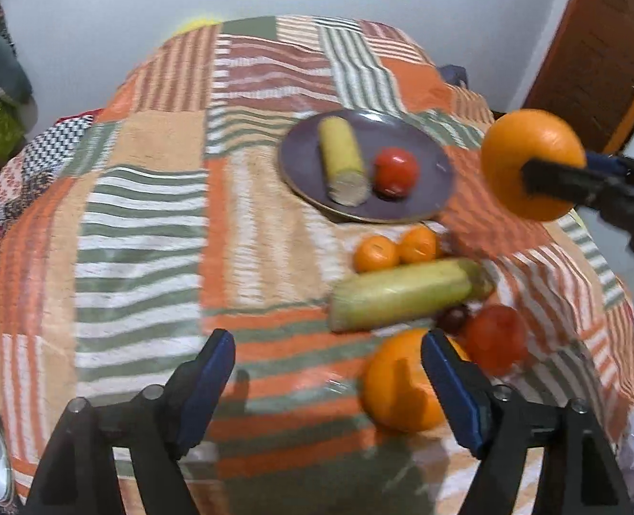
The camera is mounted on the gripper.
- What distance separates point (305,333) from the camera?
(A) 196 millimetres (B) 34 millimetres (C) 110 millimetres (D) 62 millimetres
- (A)
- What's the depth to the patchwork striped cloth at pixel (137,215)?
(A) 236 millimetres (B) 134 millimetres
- (A)
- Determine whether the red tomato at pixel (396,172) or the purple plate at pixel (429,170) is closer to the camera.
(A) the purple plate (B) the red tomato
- (B)
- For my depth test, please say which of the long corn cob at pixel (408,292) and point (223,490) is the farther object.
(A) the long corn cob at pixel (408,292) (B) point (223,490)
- (A)
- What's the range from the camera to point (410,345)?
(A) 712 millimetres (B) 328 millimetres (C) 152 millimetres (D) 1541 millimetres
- (C)
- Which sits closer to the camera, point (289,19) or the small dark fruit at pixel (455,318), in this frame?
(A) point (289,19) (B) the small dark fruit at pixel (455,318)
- (B)
